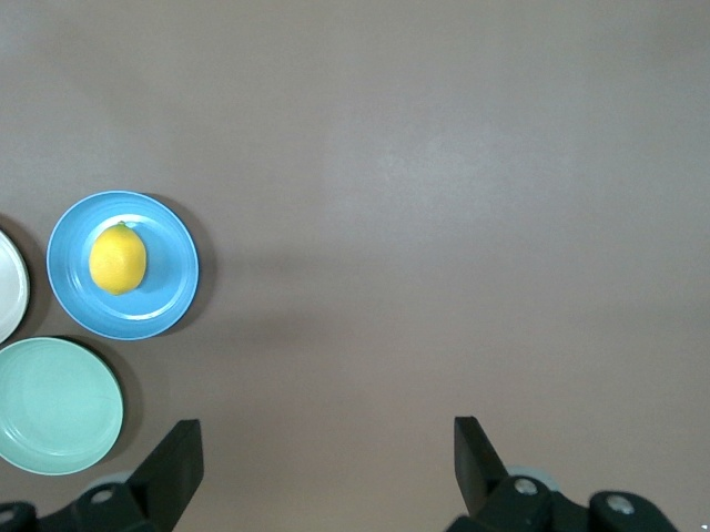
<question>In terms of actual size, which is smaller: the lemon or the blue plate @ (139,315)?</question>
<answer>the lemon</answer>
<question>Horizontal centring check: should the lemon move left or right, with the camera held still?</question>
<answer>right</answer>
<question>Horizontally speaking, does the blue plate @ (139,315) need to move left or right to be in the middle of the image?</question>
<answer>right</answer>
